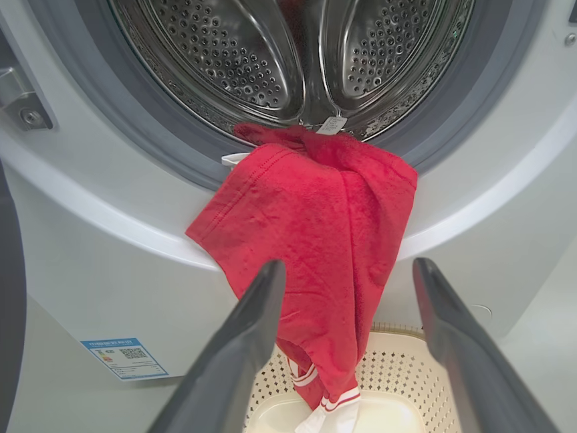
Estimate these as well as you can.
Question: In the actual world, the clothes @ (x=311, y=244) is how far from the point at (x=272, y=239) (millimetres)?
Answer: roughly 33 millimetres

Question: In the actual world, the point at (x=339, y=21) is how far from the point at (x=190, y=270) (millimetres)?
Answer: roughly 369 millimetres

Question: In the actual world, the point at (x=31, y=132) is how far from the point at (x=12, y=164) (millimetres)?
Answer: roughly 26 millimetres

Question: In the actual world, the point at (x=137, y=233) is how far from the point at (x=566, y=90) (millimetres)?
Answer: roughly 343 millimetres

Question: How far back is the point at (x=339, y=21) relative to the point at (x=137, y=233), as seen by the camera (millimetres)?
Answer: roughly 157 millimetres

